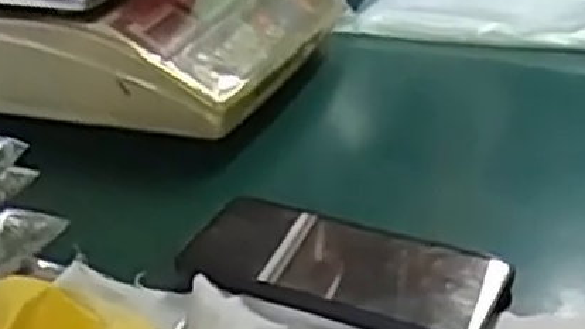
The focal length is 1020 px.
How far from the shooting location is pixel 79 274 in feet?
1.711

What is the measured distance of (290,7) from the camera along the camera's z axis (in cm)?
80.8

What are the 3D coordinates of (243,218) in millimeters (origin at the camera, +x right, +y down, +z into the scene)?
(-27, 30, 573)

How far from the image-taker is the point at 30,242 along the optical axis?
50.2 centimetres

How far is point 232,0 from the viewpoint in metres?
0.778

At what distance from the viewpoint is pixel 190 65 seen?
69.2 cm

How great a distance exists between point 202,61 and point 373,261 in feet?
0.800

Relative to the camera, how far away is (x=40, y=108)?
0.711 meters

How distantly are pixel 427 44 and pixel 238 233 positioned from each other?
359 millimetres

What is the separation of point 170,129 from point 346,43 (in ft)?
0.907

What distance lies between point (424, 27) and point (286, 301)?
436 mm

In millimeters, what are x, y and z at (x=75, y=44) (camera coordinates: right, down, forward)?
(-143, -79, 673)

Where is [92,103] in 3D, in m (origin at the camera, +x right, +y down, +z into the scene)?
(-0.135, -0.041, 0.687)

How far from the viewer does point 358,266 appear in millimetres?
515

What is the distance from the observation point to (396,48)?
0.876 meters

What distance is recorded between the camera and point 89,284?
0.524 metres
